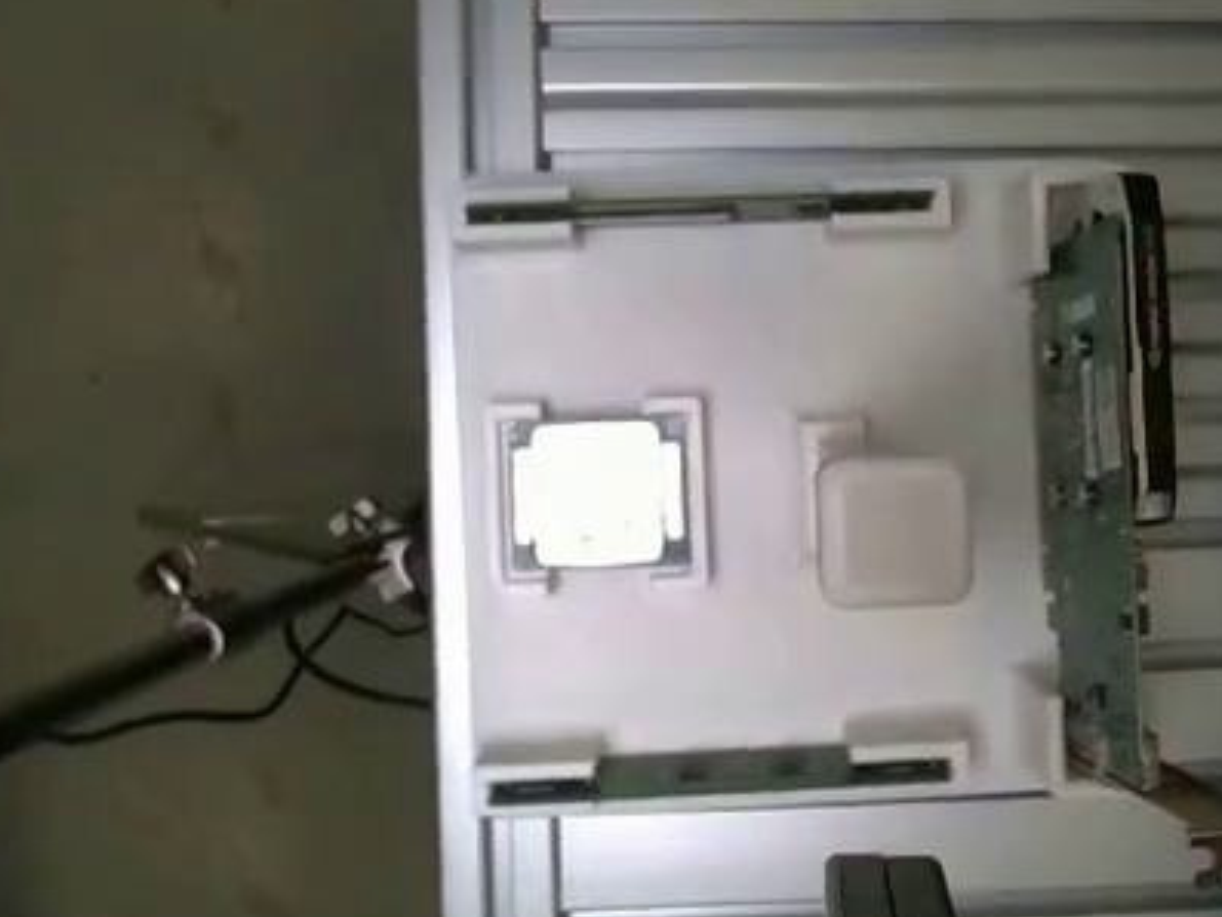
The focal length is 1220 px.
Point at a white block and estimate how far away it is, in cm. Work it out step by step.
Location: (891, 533)
Edges: (817, 532), (968, 532)
Span in pixels = 968 - 817 = 151 px
Real span ≈ 2.9 cm
Depth = focal length · real span / span in pixels = 1220 · 2.9 / 151 = 23.4 cm
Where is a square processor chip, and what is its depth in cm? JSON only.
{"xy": [595, 500], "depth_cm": 35.9}
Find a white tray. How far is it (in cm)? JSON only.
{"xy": [734, 361], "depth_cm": 37.2}
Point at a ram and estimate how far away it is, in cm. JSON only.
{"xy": [721, 770], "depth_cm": 36.2}
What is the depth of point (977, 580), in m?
0.376
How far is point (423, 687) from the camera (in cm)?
122.4
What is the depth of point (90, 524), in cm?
121.9
